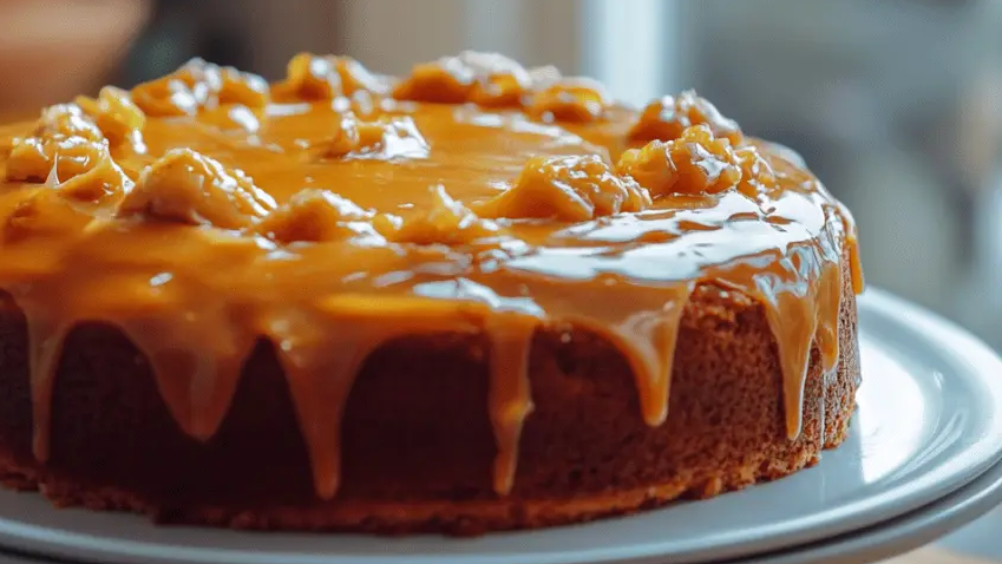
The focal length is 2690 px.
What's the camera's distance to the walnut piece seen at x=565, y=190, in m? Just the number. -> 0.728
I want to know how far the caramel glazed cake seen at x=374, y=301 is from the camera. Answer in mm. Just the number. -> 701
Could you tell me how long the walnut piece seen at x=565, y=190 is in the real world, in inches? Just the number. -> 1.8
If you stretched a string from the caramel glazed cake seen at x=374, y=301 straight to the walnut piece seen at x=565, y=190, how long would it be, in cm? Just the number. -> 6.6
